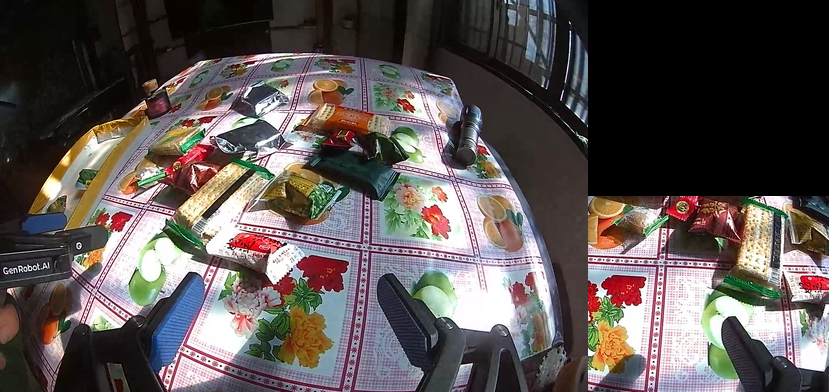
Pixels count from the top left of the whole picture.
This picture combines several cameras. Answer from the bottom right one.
depth from camera for the long cracker pack at pixel (758, 245)
19.9 cm

When you look at this picture and think about how far things are from the camera, which would you say is nearer, pixel (633, 309) or pixel (827, 323)?
Pixel (633, 309)

Can you tell how far pixel (683, 379) is from the camera?
16.0 cm

Depth reading at the red-and-white packet at pixel (811, 288)?
19.3 cm

Report the depth value at pixel (806, 339).
19.3 cm

how far is pixel (740, 290) from the red-and-white packet at pixel (811, 288) in real life
7.5 cm

